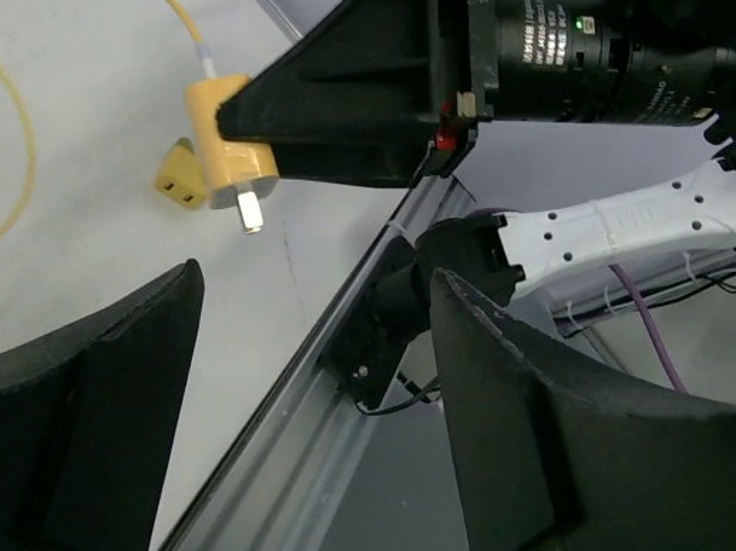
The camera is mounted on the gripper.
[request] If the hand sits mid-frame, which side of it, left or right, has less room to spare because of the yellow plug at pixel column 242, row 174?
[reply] left
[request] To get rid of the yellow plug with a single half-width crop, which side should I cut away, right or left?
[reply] left
